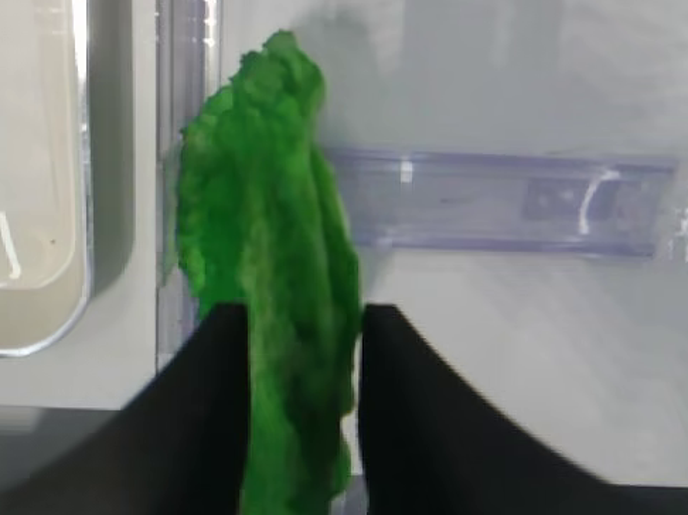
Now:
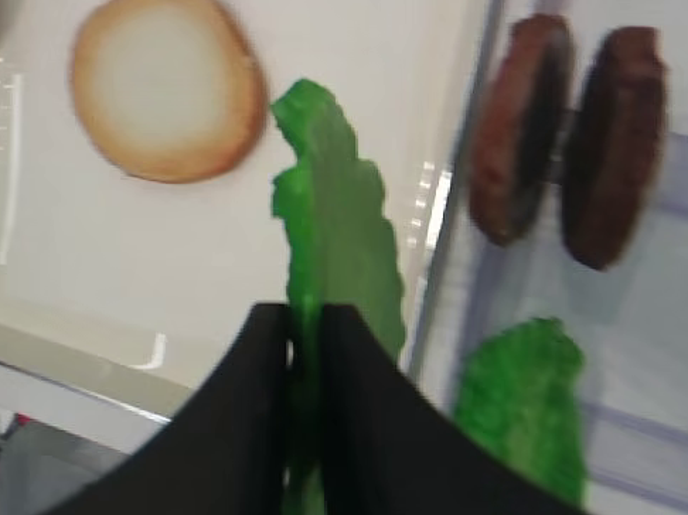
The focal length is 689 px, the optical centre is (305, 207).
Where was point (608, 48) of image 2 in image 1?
out of view
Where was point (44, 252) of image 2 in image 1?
out of view
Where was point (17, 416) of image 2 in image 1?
out of view
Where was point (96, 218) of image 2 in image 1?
out of view
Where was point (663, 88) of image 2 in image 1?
out of view
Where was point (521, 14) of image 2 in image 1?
out of view
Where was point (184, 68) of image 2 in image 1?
out of view
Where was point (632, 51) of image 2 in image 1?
out of view
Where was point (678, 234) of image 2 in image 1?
out of view
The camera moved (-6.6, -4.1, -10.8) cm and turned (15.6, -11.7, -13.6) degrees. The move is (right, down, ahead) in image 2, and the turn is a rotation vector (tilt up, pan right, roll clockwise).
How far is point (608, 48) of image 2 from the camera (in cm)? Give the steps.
Match in image 1: out of view, so can't triangulate
Depth ≈ 24.7 cm
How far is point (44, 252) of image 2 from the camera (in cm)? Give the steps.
Match in image 1: out of view, so can't triangulate
Depth ≈ 36.0 cm
